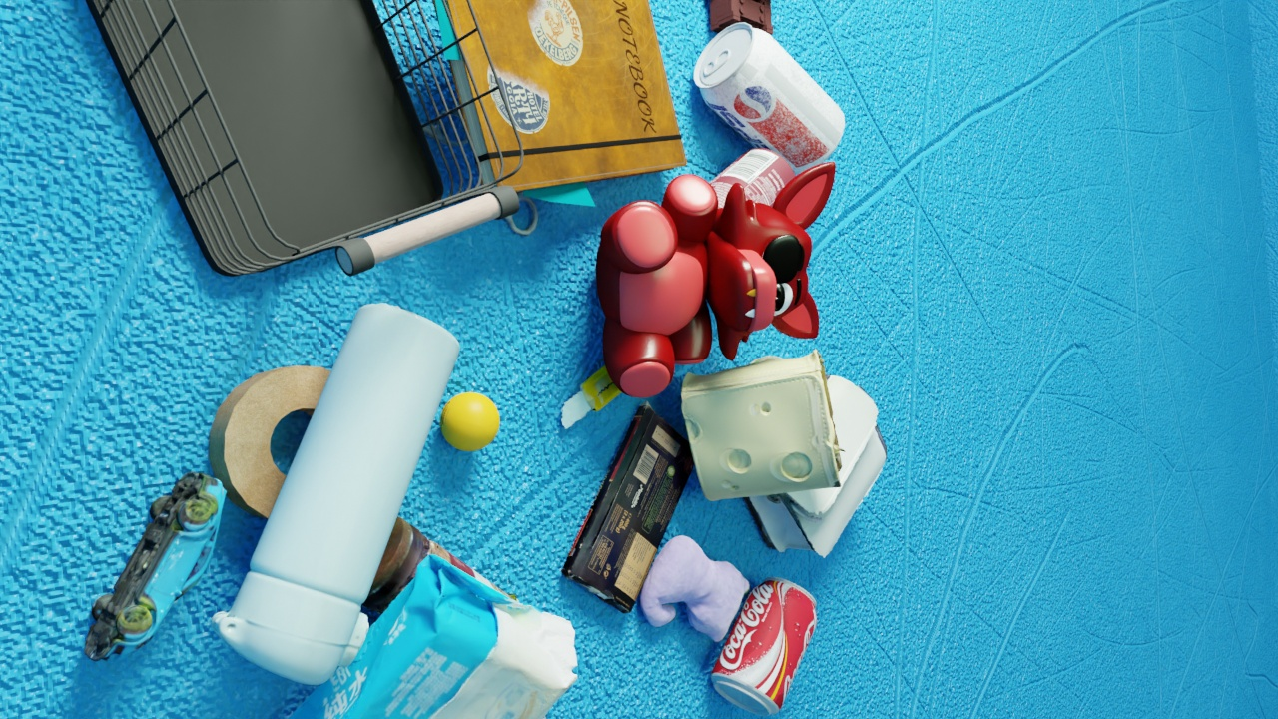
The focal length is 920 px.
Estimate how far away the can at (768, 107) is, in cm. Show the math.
Edge pixels: (710, 40), (829, 158)
True size across the view: about 15.1 cm
Size in the image = sqrt((829 - 710)^2 + (158 - 40)^2) = 168 px
Depth = focal length * true size / size in the image = 920 * 15.1 / 168 = 82.7 cm
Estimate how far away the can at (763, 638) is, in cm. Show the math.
Edge pixels: (791, 582), (737, 707)
True size across the view: about 11.8 cm
Size in the image = sqrt((791 - 737)^2 + (707 - 582)^2) = 136 px
Depth = focal length * true size / size in the image = 920 * 11.8 / 136 = 79.8 cm
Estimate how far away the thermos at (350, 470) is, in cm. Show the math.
Edge pixels: (434, 321), (268, 670)
True size across the view: about 21.8 cm
Size in the image = sqrt((434 - 268)^2 + (670 - 321)^2) = 386 px
Depth = focal length * true size / size in the image = 920 * 21.8 / 386 = 52.0 cm
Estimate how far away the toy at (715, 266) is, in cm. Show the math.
Edge pixels: (596, 279), (808, 281)
True size across the view: about 16.3 cm
Size in the image = sqrt((808 - 596)^2 + (281 - 279)^2) = 212 px
Depth = focal length * true size / size in the image = 920 * 16.3 / 212 = 70.7 cm
